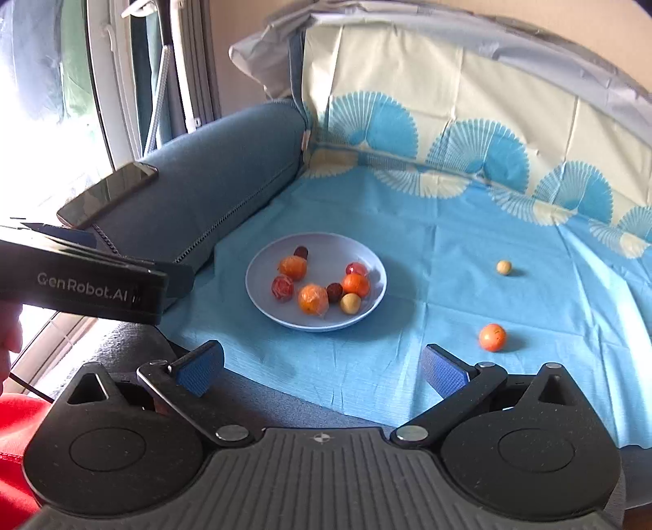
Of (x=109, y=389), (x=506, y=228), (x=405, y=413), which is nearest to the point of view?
(x=109, y=389)

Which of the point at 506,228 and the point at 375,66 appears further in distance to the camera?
the point at 375,66

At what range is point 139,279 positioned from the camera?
3.97 inches

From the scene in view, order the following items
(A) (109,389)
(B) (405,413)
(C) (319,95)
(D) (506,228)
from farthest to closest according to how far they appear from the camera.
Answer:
(C) (319,95)
(D) (506,228)
(B) (405,413)
(A) (109,389)

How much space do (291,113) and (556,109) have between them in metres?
0.680

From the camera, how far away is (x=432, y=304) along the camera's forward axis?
1.369 ft

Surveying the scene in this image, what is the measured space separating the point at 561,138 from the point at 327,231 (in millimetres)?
635

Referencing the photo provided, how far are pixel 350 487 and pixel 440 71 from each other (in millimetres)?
786

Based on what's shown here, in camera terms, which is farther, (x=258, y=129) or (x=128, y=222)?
(x=258, y=129)

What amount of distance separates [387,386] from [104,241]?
0.382 m

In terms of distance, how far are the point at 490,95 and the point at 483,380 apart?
74.4 centimetres

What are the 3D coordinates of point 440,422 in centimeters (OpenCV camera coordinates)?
(2.7, 3.5, 6.0)

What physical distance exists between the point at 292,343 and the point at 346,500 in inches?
13.15

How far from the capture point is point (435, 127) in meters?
0.644

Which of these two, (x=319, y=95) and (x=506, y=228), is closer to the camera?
(x=506, y=228)

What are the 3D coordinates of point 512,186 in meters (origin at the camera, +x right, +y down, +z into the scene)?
(0.471, -0.218, 0.641)

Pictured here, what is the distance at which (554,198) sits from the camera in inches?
23.75

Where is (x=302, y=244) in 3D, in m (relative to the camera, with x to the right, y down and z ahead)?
(-0.035, -0.045, 0.489)

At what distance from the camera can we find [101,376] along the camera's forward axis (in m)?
0.069

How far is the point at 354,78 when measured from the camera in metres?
0.647

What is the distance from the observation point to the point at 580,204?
573 mm

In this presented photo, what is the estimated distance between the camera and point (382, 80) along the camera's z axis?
0.629 metres

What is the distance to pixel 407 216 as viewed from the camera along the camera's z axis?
0.589 metres
